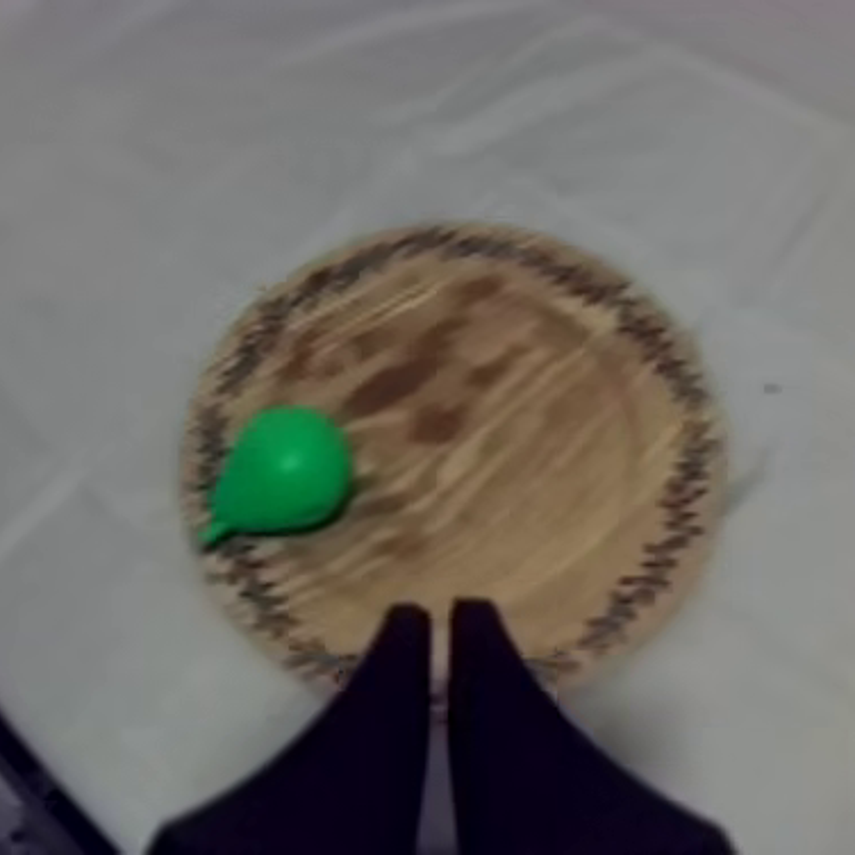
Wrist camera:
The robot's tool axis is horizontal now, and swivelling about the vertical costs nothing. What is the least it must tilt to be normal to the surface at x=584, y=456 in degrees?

88 degrees

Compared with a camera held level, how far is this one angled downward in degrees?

63 degrees

